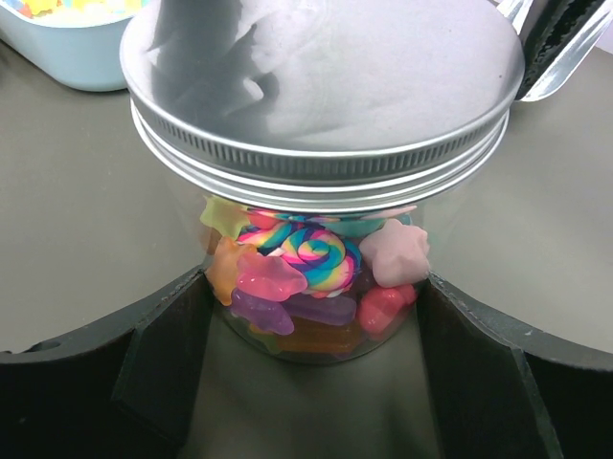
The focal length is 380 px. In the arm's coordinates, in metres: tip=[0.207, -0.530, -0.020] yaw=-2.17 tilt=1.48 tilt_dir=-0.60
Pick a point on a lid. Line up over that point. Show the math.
Lid: at (305, 105)
Spot straight below the gripper: (313, 278)
Offset right in the image ≈ -0.004 m
Offset up in the image ≈ -0.008 m (measured parallel to the ground, though from here the point appears above the landing spot)
Image right, in the arm's axes = (cos(yaw), sin(yaw)) = (cos(-2.17), sin(-2.17)) = (-0.564, -0.826)
Image up, in the arm's axes = (-sin(yaw), cos(yaw)) = (0.826, -0.564)
Move = offset right * image right + offset up * image up = -0.004 * (-0.564, -0.826) + (-0.008) * (0.826, -0.564) = (-0.004, 0.008) m
Goal = tip + move = (0.207, -0.530) + (-0.004, 0.008) = (0.203, -0.522) m
Distance to move = sqrt((-0.004)^2 + 0.008^2) = 0.009 m
Lined up already (within 0.02 m)? 0.009 < 0.02, so yes
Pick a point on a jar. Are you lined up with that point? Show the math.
Jar: at (307, 124)
Spot straight below the gripper: (313, 278)
Offset right in the image ≈ -0.003 m
Offset up in the image ≈ -0.013 m (measured parallel to the ground, though from here the point appears above the landing spot)
Image right, in the arm's axes = (cos(yaw), sin(yaw)) = (cos(-2.17), sin(-2.17)) = (-0.564, -0.826)
Image up, in the arm's axes = (-sin(yaw), cos(yaw)) = (0.826, -0.564)
Move = offset right * image right + offset up * image up = -0.003 * (-0.564, -0.826) + (-0.013) * (0.826, -0.564) = (-0.009, 0.010) m
Goal = tip + move = (0.207, -0.530) + (-0.009, 0.010) = (0.198, -0.520) m
Distance to move = sqrt((-0.009)^2 + 0.010^2) = 0.013 m
Lined up (within 0.02 m)? 0.013 < 0.02, so yes
